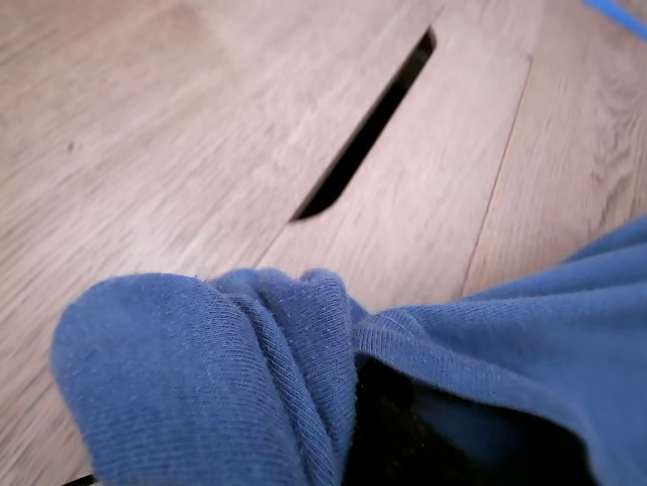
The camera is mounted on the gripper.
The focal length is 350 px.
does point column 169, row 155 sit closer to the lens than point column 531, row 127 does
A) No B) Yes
B)
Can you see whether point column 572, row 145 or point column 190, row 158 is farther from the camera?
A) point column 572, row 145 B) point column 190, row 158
A)
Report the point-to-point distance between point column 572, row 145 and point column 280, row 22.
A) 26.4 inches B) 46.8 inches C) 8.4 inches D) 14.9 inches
C)
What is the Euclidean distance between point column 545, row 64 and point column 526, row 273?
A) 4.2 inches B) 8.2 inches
B)
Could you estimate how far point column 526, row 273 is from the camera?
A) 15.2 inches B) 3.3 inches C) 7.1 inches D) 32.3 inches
C)
